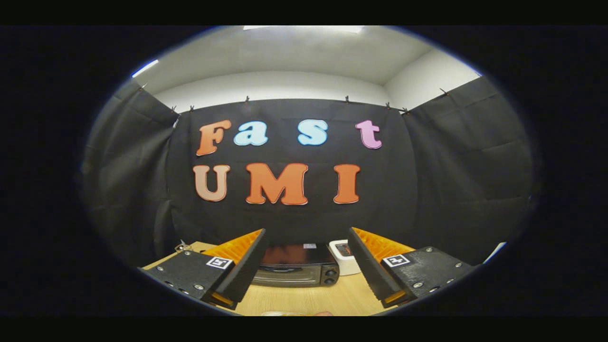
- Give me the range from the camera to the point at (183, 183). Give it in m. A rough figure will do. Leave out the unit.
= 0.91
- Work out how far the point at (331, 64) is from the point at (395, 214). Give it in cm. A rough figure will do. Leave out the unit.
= 216
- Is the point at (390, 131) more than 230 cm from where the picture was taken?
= No.
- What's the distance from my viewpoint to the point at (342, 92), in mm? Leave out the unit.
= 1674
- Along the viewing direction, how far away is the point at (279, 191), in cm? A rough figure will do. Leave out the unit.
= 93
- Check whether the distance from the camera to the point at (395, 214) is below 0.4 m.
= No.
